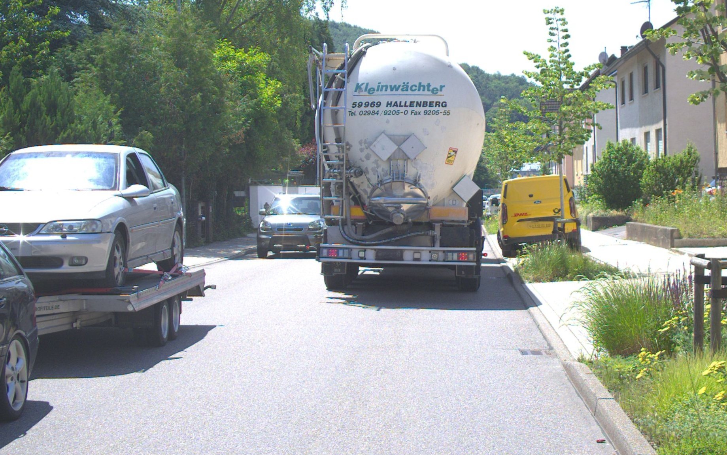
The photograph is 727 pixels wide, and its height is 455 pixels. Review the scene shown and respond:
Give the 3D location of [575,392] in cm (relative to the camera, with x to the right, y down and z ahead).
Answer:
(170, 131, 1085)

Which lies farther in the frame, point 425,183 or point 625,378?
point 425,183

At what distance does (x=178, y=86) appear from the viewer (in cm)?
3473

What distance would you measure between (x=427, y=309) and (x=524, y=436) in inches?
371

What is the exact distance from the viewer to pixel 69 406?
9.80 m

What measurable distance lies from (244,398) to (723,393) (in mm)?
3618

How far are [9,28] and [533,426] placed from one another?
28.8 m

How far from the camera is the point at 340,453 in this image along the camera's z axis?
26.7ft

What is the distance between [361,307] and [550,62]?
27.7ft

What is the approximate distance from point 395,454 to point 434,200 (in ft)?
35.8

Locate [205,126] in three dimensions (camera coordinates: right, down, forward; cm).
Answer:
(-410, -260, 3509)

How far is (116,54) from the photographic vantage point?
34.3 meters

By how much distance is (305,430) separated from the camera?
900 centimetres

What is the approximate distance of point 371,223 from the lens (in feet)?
64.9

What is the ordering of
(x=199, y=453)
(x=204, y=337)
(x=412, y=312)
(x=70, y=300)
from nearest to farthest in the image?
(x=199, y=453) < (x=70, y=300) < (x=204, y=337) < (x=412, y=312)

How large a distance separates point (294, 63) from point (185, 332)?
125ft

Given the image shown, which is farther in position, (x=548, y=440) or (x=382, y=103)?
(x=382, y=103)

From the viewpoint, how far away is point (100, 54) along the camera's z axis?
3603cm

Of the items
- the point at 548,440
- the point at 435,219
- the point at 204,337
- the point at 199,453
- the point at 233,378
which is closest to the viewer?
the point at 199,453

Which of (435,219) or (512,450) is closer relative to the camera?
(512,450)

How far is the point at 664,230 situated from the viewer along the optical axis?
3450 cm

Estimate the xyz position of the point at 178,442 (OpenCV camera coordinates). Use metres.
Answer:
(-1.17, 1.34, 8.53)

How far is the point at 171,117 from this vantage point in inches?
1376
